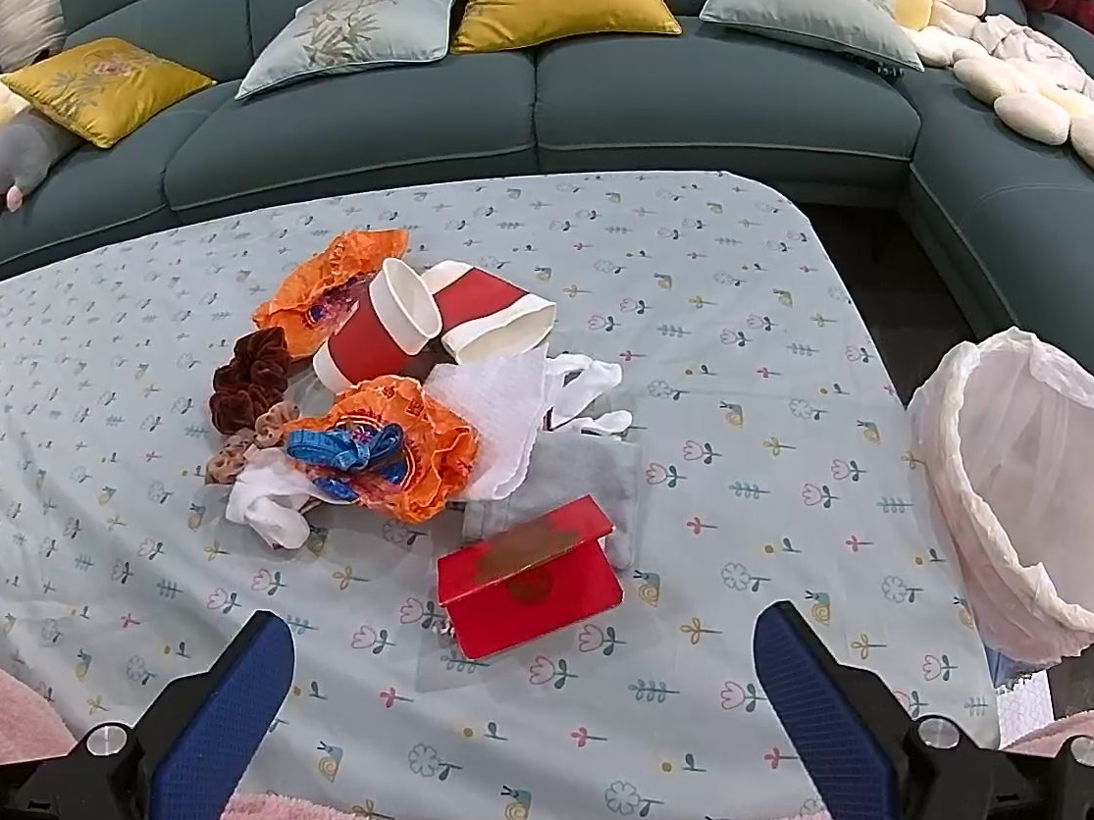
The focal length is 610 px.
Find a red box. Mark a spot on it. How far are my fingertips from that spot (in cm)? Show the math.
Where the fingertips would meet: pixel (518, 596), depth ≈ 13.1 cm
Red box: pixel (514, 564), depth ≈ 28.4 cm
Ahead = object depth − fingertip depth = 28.4 − 13.1 = 15.3 cm
Right of the fingertips ≈ -0.2 cm
Down from the fingertips ≈ 2.5 cm
Distance = √(ahead² + right² + down²) = √(15.3² + (-0.2)² + 2.5²) = 15.5 cm
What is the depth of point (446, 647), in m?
0.302
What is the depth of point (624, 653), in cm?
29.1
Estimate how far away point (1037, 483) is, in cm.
39.9
